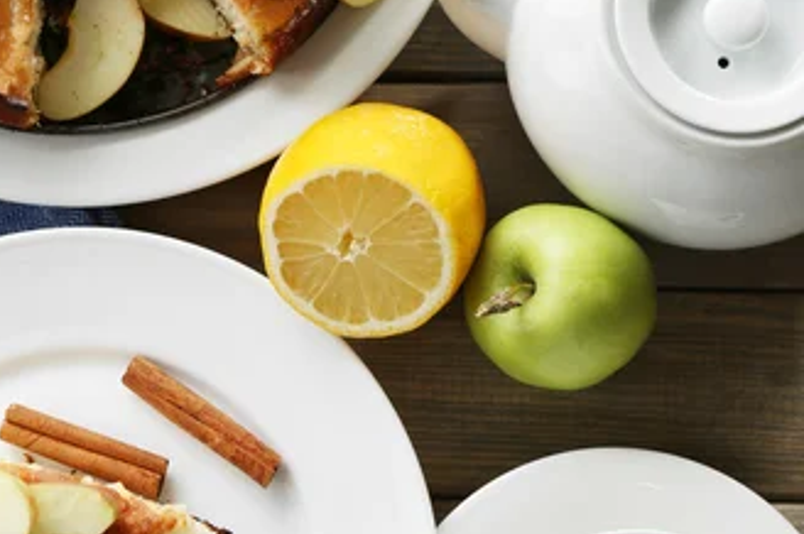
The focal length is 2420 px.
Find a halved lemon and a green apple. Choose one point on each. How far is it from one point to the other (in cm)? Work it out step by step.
Halved lemon: pixel (371, 219), depth ~ 82.3 cm
Green apple: pixel (560, 297), depth ~ 81.2 cm
Difference in the image plane ~ 6.8 cm
Depth difference = 82.3 - 81.2 = 1.1 cm
Distance = sqrt(difference in the image plane**2 + depth difference**2) = sqrt(6.8**2 + 1.1**2) = 6.9 cm
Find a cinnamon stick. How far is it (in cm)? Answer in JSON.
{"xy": [84, 461], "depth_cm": 87.0}
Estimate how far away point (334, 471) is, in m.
0.862
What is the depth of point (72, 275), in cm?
86.5
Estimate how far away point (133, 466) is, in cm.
87.2
